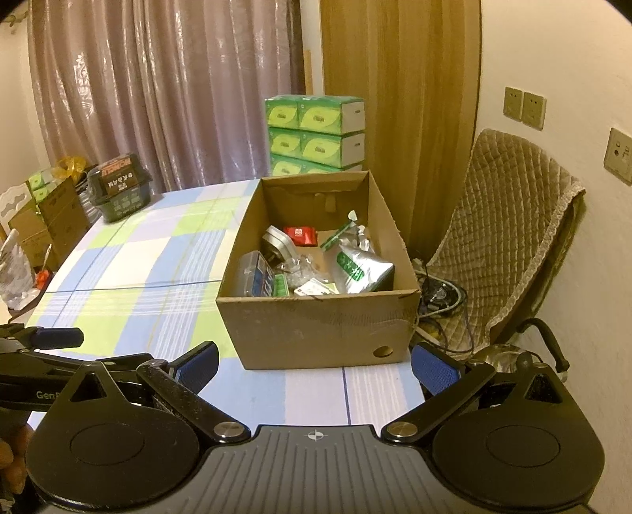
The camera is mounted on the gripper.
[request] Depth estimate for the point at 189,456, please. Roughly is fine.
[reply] 2 inches
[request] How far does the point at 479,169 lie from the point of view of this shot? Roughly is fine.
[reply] 29 inches
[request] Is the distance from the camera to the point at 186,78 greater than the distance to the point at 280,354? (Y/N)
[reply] Y
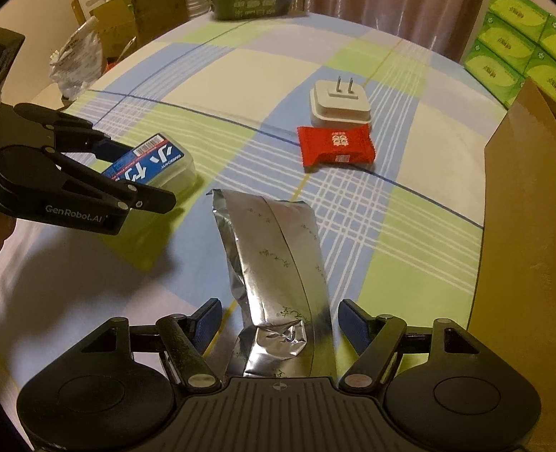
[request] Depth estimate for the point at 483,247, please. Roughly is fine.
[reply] 7 inches
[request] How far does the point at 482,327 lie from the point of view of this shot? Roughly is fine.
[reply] 5 inches
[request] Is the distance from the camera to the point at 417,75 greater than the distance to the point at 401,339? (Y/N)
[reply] Y
